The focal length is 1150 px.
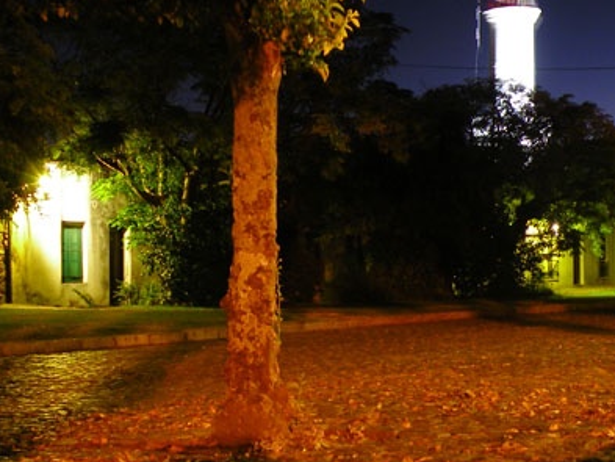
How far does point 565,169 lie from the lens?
32.6m

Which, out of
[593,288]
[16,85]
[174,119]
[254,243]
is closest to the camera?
[254,243]

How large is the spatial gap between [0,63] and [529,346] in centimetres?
1049

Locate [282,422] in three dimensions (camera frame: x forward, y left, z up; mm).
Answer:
(7498, 164, -1251)

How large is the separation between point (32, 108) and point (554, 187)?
16842 millimetres

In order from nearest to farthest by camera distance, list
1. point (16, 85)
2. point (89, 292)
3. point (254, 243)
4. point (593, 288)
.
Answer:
point (254, 243) → point (16, 85) → point (89, 292) → point (593, 288)

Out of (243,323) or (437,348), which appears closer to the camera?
(243,323)

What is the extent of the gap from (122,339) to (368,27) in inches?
479

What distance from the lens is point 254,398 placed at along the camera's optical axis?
7451 mm

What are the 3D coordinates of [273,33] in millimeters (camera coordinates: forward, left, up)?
(7195, 216, 1219)

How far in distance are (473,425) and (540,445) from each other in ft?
3.20

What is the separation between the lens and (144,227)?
27.6 m

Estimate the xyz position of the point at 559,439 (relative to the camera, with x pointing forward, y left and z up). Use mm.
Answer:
(7932, -1729, -1431)

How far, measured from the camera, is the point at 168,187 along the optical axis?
90.6 ft

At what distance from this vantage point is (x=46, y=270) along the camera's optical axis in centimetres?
2844

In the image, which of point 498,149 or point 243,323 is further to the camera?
point 498,149

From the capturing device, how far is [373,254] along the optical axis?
3034cm

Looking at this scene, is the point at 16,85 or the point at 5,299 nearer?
the point at 16,85

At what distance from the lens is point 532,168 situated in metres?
32.3

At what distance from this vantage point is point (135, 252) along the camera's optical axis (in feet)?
97.3

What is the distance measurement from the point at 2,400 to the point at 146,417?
204 cm

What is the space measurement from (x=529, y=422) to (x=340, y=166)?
17.3 m

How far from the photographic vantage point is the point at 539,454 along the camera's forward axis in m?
7.32
